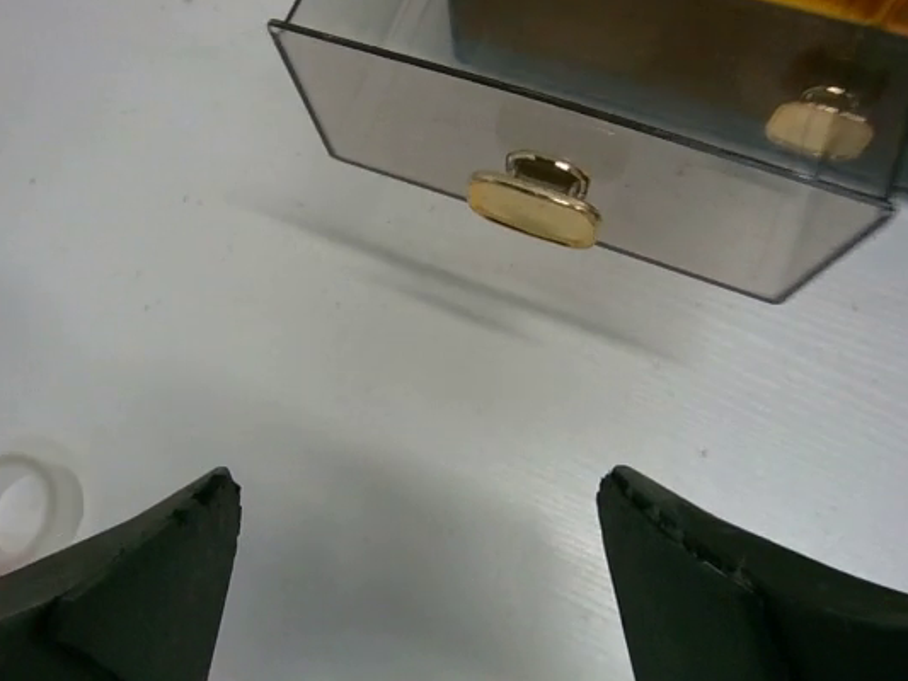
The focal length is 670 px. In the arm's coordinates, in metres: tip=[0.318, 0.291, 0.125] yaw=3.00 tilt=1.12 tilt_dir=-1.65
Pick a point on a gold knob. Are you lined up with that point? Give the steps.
Gold knob: pixel (534, 198)
Spot straight below the gripper: (461, 520)
Gap right in the image ≈ 0.030 m
Gap up in the image ≈ 0.076 m
Image right, in the arm's axes = (cos(yaw), sin(yaw)) = (cos(3.00), sin(3.00)) = (-0.990, 0.141)
Image up, in the arm's axes = (-sin(yaw), cos(yaw)) = (-0.141, -0.990)
Move = gap right · image right + gap up · image up = 0.030 · (-0.990, 0.141) + 0.076 · (-0.141, -0.990) = (-0.040, -0.071) m
Target = tip + move = (0.318, 0.291) + (-0.040, -0.071) = (0.278, 0.220) m
Length of the move = √((-0.040)² + (-0.071)²) = 0.081 m
Lined up (within 0.02 m)? 0.081 ≥ 0.02, so no
